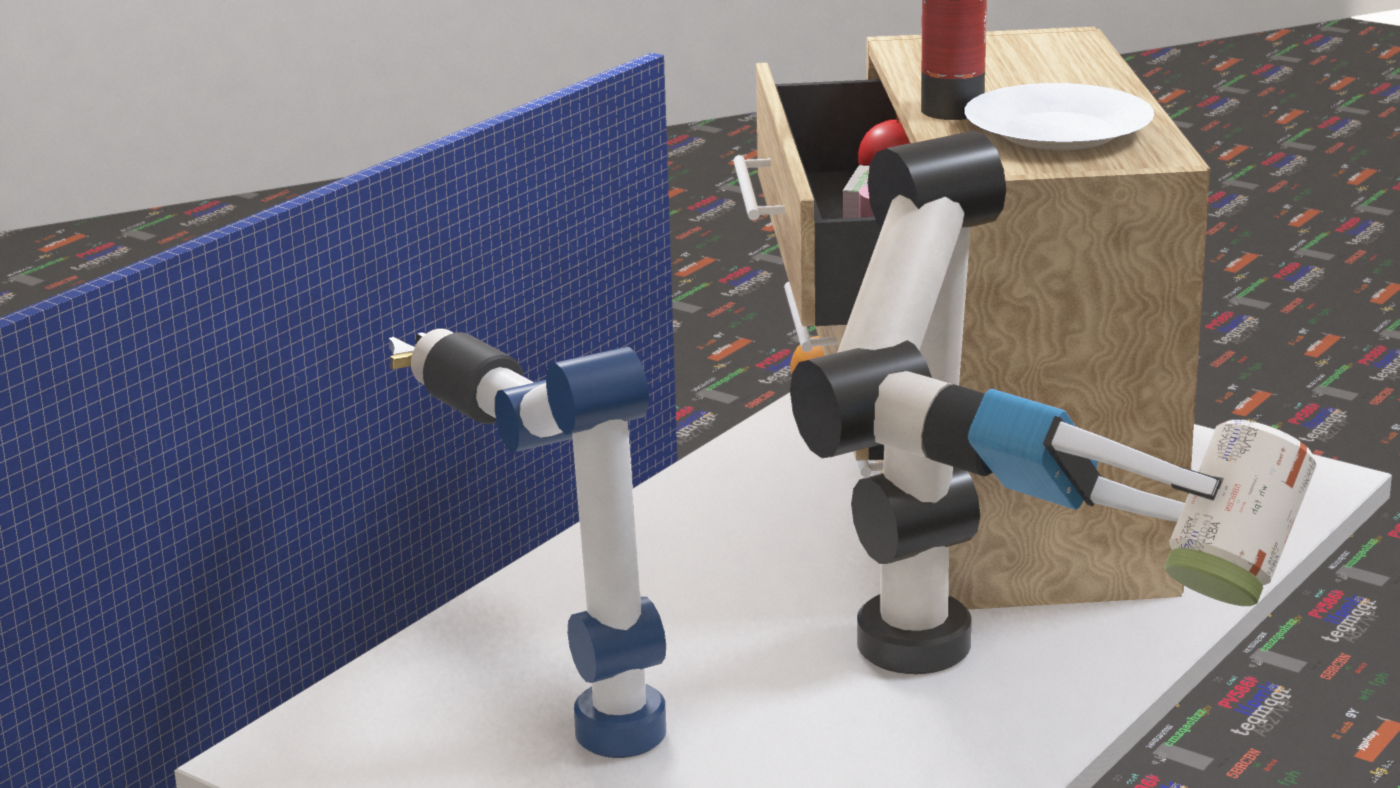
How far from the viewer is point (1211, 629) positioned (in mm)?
2294

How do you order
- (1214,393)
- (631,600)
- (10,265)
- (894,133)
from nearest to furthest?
(631,600), (894,133), (1214,393), (10,265)

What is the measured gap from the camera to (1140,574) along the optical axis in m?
2.337

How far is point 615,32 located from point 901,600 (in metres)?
4.058

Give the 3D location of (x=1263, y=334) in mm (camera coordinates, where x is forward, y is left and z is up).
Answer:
(4965, -1128, 119)

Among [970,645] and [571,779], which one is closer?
[571,779]

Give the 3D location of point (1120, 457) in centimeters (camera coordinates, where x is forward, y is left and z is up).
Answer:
(178.9, -30.3, -4.6)

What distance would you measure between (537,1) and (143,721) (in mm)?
3728

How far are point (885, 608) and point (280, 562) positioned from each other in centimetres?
72.0

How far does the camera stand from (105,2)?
18.359 ft

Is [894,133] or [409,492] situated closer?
[894,133]

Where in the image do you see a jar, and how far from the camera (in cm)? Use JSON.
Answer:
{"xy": [1241, 513], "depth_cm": 176.1}

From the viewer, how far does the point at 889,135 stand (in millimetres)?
2497

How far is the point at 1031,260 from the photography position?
7.210 ft

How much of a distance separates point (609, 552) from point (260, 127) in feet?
13.067

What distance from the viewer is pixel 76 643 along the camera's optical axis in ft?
7.915

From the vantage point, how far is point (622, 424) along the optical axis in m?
2.032

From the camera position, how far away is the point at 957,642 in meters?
2.233
